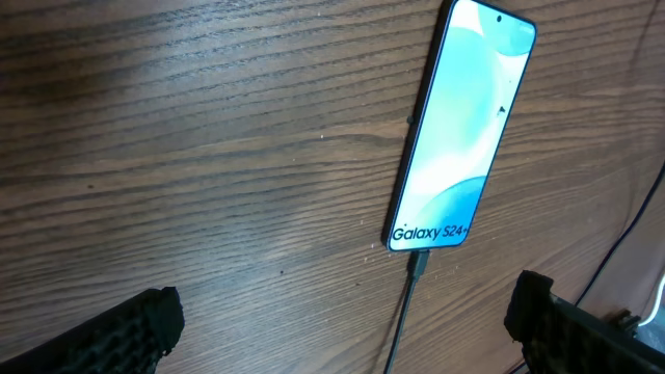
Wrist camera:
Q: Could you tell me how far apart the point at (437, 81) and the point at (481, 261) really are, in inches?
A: 7.0 inches.
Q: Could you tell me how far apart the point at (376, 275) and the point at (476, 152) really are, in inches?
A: 4.3 inches.
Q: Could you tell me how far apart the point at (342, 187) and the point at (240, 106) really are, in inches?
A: 2.9 inches.
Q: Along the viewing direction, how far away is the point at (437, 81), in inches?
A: 7.5 inches.
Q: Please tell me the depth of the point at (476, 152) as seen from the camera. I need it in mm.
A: 224 millimeters.
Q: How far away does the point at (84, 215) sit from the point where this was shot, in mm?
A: 141 millimeters.
